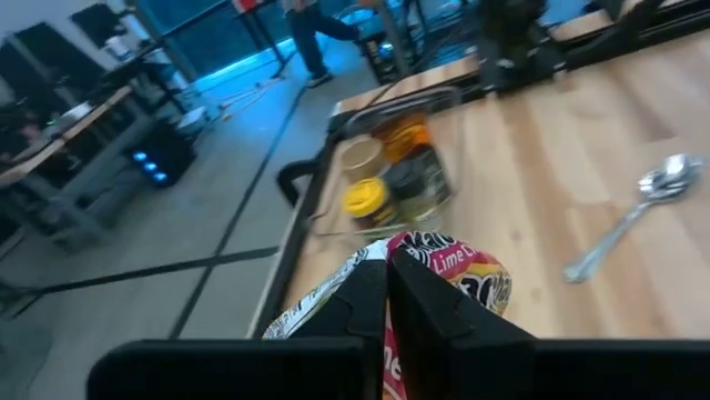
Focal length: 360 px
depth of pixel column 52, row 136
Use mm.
2859 mm
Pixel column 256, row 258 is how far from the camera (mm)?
2091 mm
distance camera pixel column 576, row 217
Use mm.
392 mm
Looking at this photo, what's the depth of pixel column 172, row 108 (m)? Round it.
4.49 m
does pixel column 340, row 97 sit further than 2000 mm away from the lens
yes
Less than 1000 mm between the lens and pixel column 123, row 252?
no
